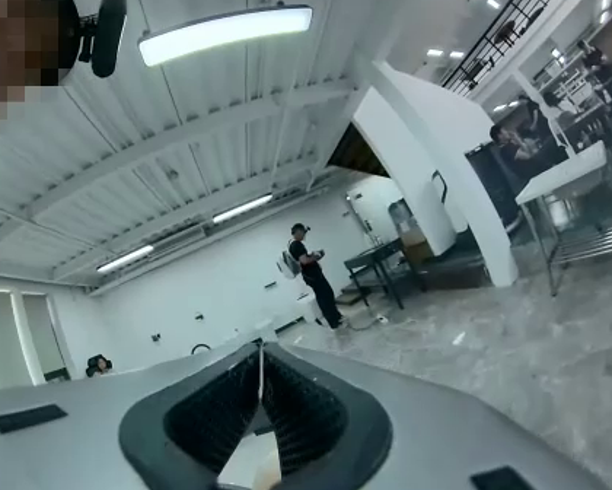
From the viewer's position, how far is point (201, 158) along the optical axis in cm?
241.3

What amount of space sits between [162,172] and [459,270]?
11.952 feet

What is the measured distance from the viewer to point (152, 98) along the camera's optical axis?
1.295m

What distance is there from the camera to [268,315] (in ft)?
14.080

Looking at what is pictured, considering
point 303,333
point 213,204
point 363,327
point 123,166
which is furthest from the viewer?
point 303,333

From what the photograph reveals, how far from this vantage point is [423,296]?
2.806m

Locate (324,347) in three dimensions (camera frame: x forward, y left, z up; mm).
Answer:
(2765, -267, -1330)

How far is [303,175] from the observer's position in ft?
14.230

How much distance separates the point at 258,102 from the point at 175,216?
2245 millimetres

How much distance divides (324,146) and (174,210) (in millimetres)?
2692

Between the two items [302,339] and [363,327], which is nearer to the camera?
[363,327]

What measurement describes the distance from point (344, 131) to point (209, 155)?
2.136 m

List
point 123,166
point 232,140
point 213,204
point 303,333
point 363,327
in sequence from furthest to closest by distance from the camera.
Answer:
point 303,333
point 213,204
point 363,327
point 232,140
point 123,166

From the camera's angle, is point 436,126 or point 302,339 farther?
point 302,339

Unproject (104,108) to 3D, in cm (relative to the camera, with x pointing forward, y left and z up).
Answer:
(107.3, 151.0, 107.9)

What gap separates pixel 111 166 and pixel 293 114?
2219 mm

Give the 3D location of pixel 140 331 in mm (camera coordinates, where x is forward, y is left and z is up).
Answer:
(3527, 3289, -1847)

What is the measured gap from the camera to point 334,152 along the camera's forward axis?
397.4 cm

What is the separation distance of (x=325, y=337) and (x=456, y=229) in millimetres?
2244

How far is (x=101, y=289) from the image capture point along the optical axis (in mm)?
3244

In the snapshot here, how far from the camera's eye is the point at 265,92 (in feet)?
6.564

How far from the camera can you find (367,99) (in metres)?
2.878
